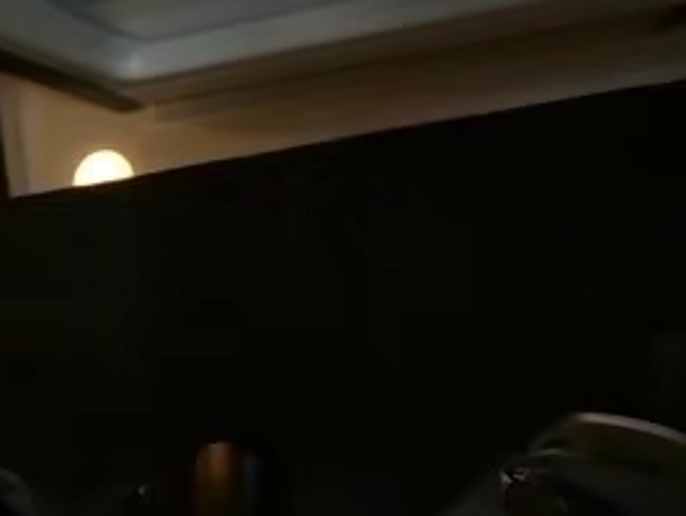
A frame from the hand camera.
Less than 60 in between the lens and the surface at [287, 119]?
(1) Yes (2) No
(1) Yes

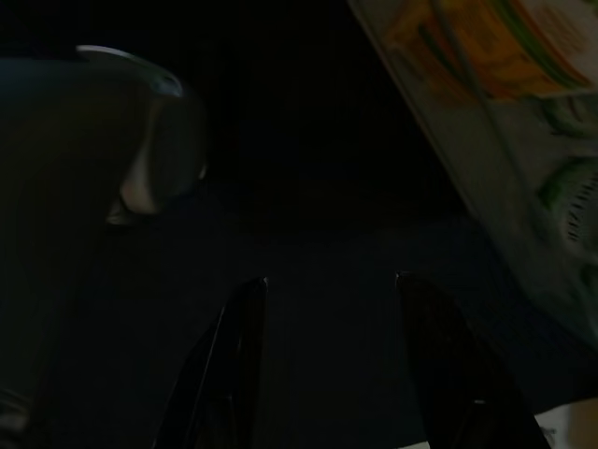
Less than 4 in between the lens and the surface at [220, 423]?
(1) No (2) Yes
(2) Yes

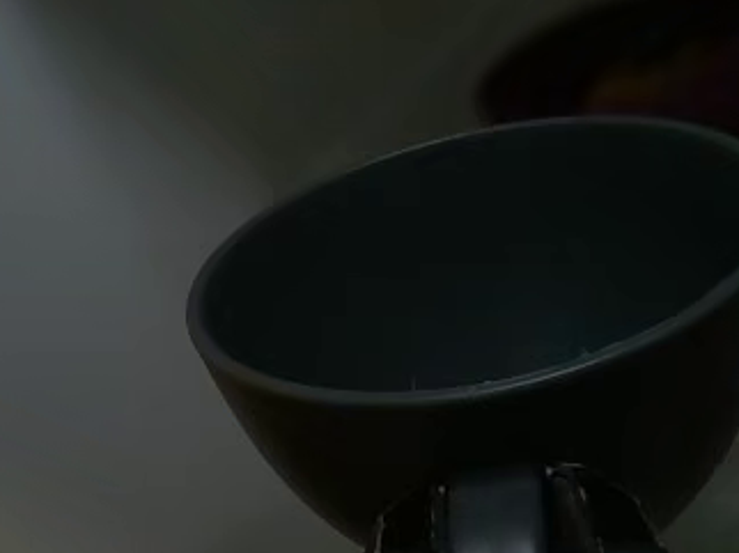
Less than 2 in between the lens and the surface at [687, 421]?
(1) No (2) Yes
(1) No

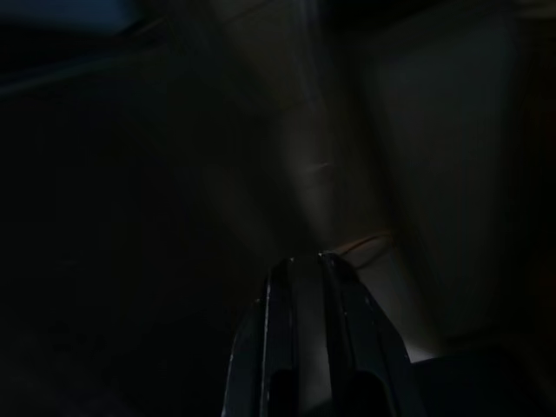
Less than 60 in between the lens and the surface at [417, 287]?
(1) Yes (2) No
(1) Yes

